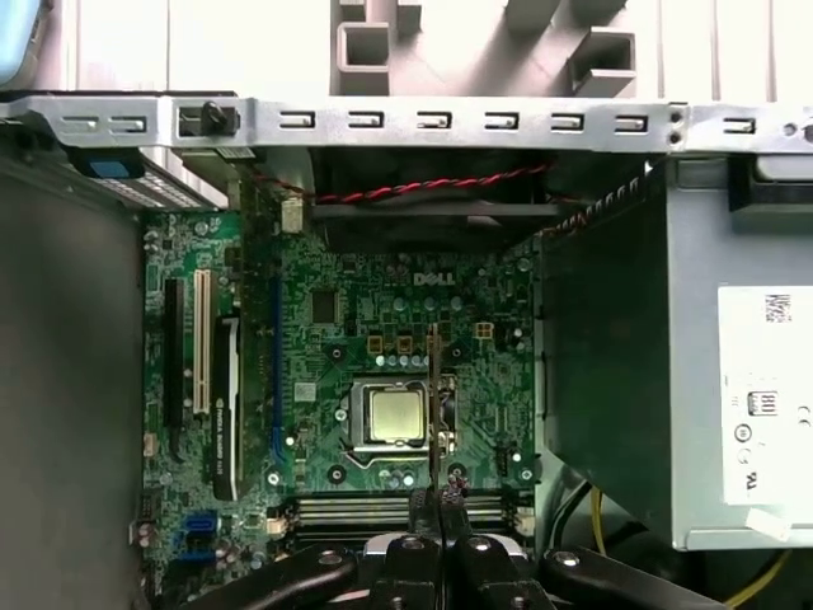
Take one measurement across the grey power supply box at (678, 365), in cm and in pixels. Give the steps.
Real span: about 13.8 cm
Endpoints: (678, 160), (678, 548)
Apparent span = 548 - 160 = 388 px
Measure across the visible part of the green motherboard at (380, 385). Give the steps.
Real span: about 24.3 cm
Endpoints: (145, 385), (534, 385)
Apparent span = 534 - 145 = 389 px
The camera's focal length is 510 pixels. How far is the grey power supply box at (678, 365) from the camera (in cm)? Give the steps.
Depth = focal length * real span / apparent span = 510 * 13.8 / 388 = 18.1 cm
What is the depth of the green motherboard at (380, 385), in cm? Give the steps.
Depth = focal length * real span / apparent span = 510 * 24.3 / 389 = 31.9 cm
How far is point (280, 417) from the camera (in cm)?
30.9
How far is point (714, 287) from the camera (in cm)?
18.0
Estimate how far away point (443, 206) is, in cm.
17.6
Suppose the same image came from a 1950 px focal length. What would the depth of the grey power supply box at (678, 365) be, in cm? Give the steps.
Depth = focal length * real span / apparent span = 1950 * 13.8 / 388 = 69.4 cm
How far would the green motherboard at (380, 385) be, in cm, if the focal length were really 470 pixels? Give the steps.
Depth = focal length * real span / apparent span = 470 * 24.3 / 389 = 29.4 cm
